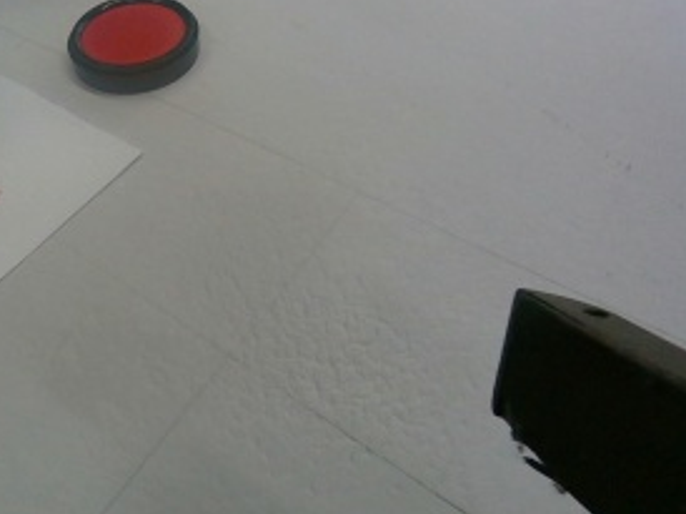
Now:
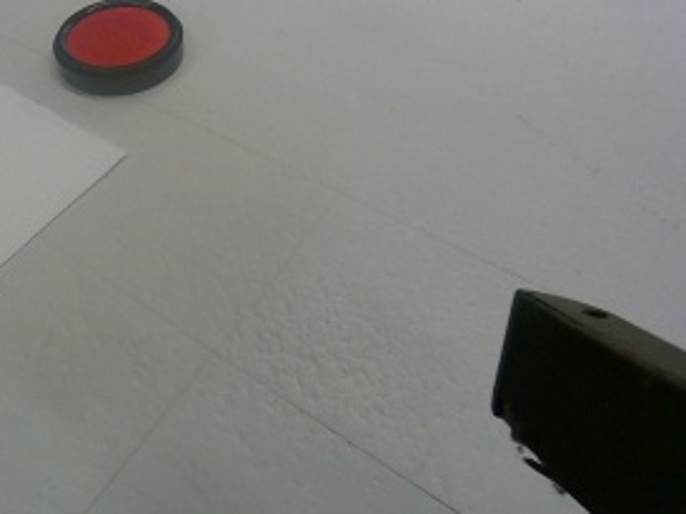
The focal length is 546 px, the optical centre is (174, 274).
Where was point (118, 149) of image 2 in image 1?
[133, 148]
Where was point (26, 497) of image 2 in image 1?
[40, 501]
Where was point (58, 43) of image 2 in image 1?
[73, 41]
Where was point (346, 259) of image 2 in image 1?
[365, 260]
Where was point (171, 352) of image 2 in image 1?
[186, 355]
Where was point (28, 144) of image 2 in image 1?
[43, 143]
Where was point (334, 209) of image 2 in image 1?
[353, 209]
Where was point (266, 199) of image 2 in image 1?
[283, 199]
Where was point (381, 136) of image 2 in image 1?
[402, 133]
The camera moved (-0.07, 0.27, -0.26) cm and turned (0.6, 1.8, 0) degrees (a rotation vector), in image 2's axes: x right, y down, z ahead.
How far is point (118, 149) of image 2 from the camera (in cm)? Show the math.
In image 1: (133, 148)
Lens distortion: small
With the camera's turn undone = (133, 148) rotated by (-0.6, -1.8, 0) degrees = (116, 154)
Disparity in y = 154 − 149 = 5 px, too small to triangulate
Depth ≈ 25.7 cm
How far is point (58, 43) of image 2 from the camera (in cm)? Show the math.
In image 1: (73, 41)
Lens distortion: small
With the camera's turn undone = (73, 41) rotated by (-0.6, -1.8, 0) degrees = (56, 46)
Disparity in y = 46 − 43 = 3 px, too small to triangulate
Depth ≈ 28.7 cm
